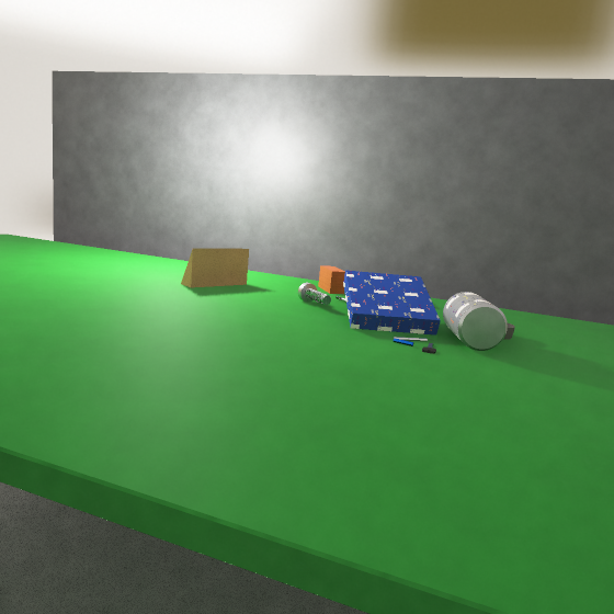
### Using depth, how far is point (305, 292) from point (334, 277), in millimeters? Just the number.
142

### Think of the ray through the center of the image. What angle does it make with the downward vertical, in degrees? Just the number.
78

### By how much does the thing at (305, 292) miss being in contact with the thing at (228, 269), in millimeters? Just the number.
176

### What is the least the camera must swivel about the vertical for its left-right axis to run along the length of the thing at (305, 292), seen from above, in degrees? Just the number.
60

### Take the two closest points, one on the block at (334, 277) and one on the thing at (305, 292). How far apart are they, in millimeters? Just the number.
105

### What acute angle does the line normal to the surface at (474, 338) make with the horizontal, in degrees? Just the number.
0

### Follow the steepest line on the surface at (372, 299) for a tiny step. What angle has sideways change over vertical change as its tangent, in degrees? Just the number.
72

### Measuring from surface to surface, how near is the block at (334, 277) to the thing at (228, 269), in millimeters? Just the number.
175

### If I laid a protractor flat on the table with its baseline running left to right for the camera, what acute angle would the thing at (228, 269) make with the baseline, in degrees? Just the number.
43

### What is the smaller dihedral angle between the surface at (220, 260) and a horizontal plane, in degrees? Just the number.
90

